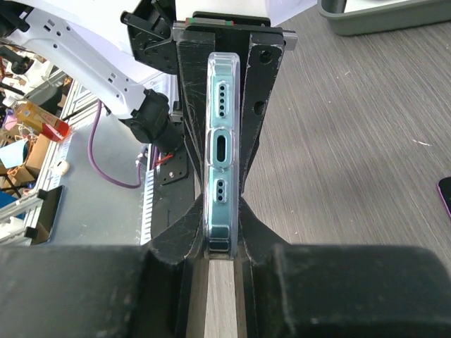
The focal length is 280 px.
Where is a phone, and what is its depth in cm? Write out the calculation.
Position in the image: (221, 163)
Edges: (220, 258), (223, 53)
Size in pixels = √((223 − 220)² + (258 − 53)²) = 205 px
Actual size ≈ 7.8 cm
Distance = focal length × actual size / size in pixels = 280 × 7.8 / 205 = 10.7 cm
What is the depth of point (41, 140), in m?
2.53
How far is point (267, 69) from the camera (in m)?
0.17
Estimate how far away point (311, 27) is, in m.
0.60
